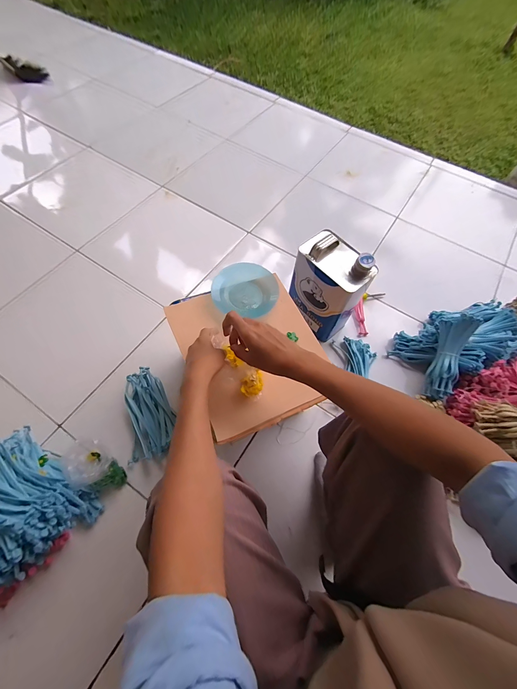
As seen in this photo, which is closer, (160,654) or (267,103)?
(160,654)

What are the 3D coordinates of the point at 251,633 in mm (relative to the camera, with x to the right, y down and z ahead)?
(-7, 304, 298)

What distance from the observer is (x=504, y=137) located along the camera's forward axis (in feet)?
5.491

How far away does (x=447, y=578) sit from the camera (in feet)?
1.069

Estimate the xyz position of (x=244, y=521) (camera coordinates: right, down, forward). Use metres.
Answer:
(-0.016, 0.206, 0.329)

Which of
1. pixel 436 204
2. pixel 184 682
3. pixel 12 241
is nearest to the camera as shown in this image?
pixel 184 682

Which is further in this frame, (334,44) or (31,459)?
(334,44)

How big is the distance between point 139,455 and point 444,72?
2.856m

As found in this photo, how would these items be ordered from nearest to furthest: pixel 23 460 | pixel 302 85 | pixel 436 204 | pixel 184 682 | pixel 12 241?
1. pixel 184 682
2. pixel 23 460
3. pixel 12 241
4. pixel 436 204
5. pixel 302 85

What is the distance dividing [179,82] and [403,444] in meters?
2.052

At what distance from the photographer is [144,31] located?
1911mm

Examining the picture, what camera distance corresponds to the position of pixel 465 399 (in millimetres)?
648

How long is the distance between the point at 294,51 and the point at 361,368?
233.3cm

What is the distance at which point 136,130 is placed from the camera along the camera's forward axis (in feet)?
5.137

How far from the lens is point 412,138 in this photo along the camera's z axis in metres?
1.654

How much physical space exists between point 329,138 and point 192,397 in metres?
1.466

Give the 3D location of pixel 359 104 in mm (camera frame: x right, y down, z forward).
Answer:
(625, -1489, 1755)

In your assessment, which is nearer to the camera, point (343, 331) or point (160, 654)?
point (160, 654)

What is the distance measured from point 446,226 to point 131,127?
1.746m

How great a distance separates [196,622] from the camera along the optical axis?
0.187 metres

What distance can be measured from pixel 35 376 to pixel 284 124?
1491mm

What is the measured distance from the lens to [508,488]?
8.61 inches

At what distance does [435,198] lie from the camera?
125.8 cm
